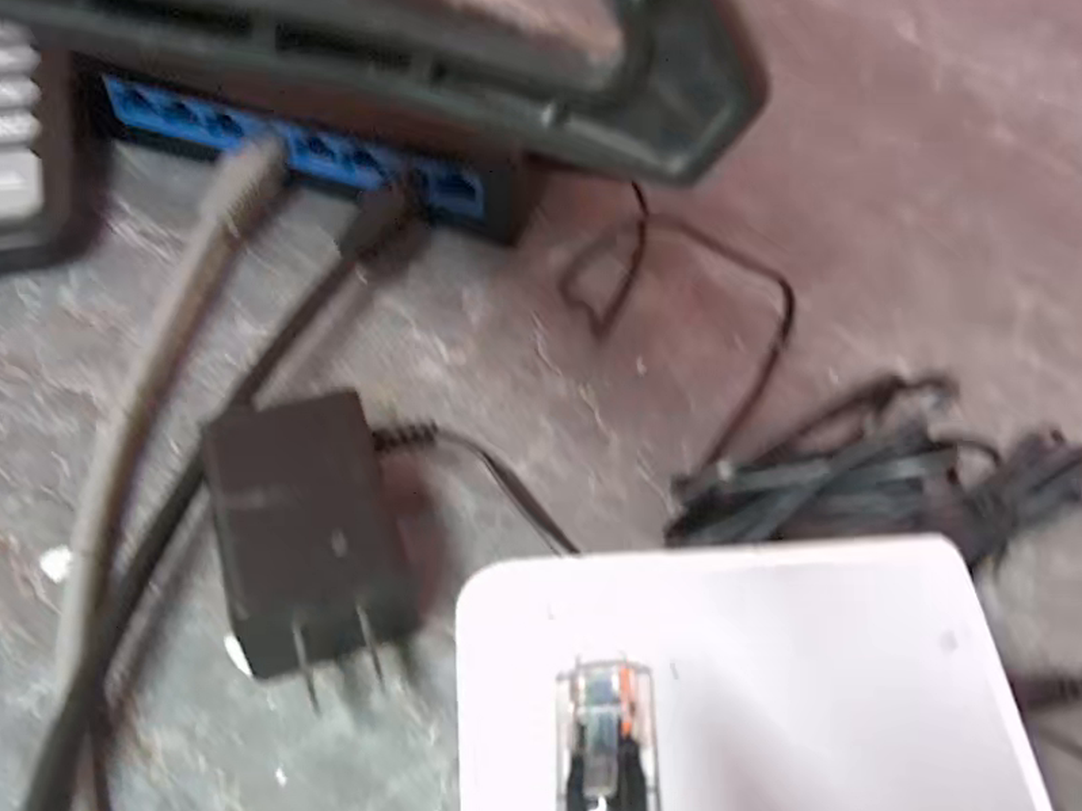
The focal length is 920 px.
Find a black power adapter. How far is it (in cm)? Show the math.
Pixel: (312, 559)
Opposite edges: (285, 403), (333, 661)
Size in pixels = sqrt((333 - 285)^2 + (661 - 403)^2) = 262 px
Physical size ≈ 5.3 cm
Distance = focal length * physical size / size in pixels = 920 * 5.3 / 262 = 18.6 cm
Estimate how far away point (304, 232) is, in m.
0.272
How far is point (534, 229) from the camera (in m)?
0.281
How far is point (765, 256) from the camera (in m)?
0.283
